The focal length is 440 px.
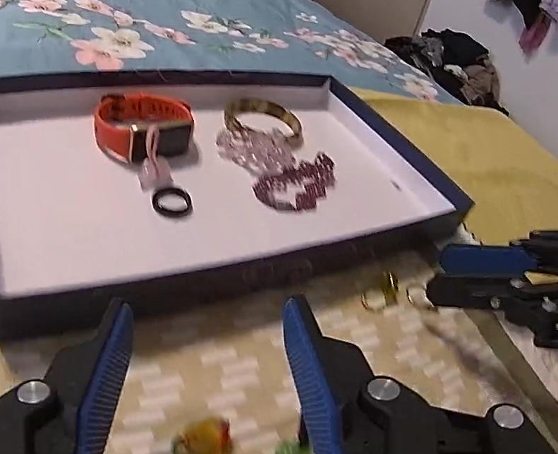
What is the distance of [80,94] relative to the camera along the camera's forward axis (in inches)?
10.76

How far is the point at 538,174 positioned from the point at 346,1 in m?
2.267

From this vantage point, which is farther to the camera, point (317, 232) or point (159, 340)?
point (317, 232)

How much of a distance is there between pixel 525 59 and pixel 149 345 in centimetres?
186.7

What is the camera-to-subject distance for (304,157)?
322 millimetres

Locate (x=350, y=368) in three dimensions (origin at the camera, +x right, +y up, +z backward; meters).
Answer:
(0.016, -0.030, -0.089)

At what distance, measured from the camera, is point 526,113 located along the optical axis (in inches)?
61.04

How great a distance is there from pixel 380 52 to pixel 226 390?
0.983 m

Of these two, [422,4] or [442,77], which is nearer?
[442,77]

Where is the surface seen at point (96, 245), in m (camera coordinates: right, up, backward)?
(-0.090, -0.010, -0.203)

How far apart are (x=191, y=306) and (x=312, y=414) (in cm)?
11.6

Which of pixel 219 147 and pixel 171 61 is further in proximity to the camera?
pixel 171 61

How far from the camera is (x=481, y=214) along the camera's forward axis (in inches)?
13.73

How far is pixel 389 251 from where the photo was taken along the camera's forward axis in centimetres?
26.0

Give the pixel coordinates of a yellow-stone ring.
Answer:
(200, 443)

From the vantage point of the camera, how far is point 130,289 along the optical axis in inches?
6.31

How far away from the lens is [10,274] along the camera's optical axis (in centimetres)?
17.1

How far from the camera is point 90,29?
0.532 m
